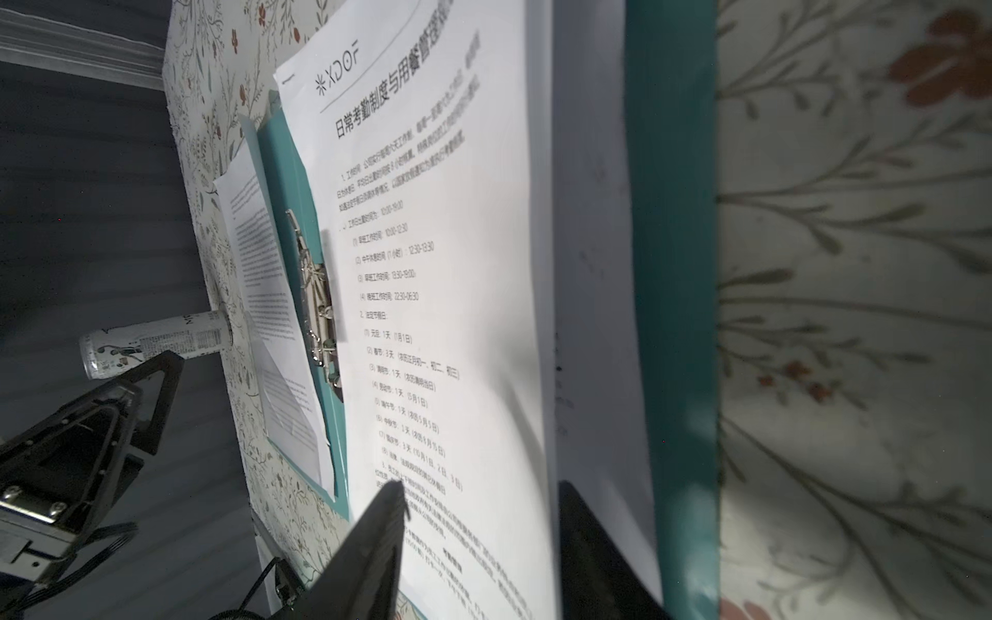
For alignment with the thin teal-green folder at (291, 197), would you move the gripper left or right? Answer in a sentence. Measured against the claw, the thin teal-green folder at (291, 197) lies left.
Determine whether the titled sheet at (291, 405) is within 6 inches of the end-effector fingertips. Reply YES or NO. NO
how far do I still have to push forward to be even with the metal clip
In inches, please. Answer in a sentence. Along where the gripper points, the separation between its tips and the metal clip is 5.5 inches.
Going 10 inches along the direction the fingers point: short of the thin teal-green folder at (291, 197) still? Reply YES or NO. NO
